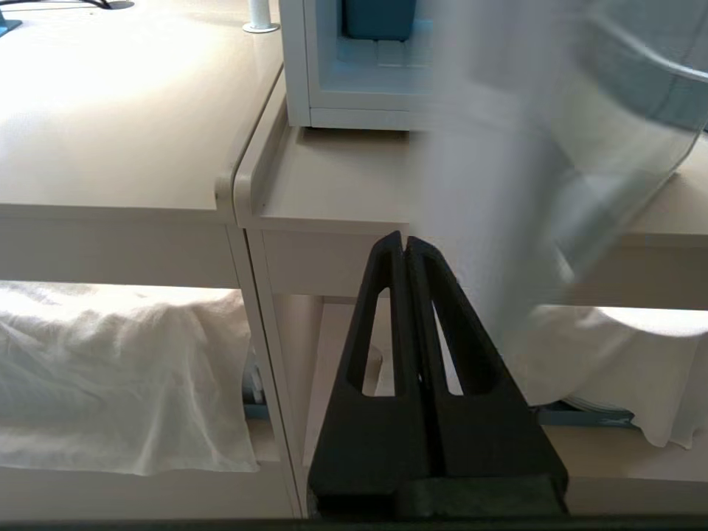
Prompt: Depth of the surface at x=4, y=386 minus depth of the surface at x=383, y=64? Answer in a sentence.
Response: The depth gap between the surface at x=383, y=64 and the farther surface at x=4, y=386 is 26.3cm.

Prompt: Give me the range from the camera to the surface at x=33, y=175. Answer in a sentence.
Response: The surface at x=33, y=175 sits 45.0cm from the camera.

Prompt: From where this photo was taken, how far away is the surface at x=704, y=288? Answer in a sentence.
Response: The distance from the camera to the surface at x=704, y=288 is 44.0cm.

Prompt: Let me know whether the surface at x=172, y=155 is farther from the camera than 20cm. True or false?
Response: true

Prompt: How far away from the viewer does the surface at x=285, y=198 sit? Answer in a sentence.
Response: The photo places the surface at x=285, y=198 at a depth of 42.7cm.

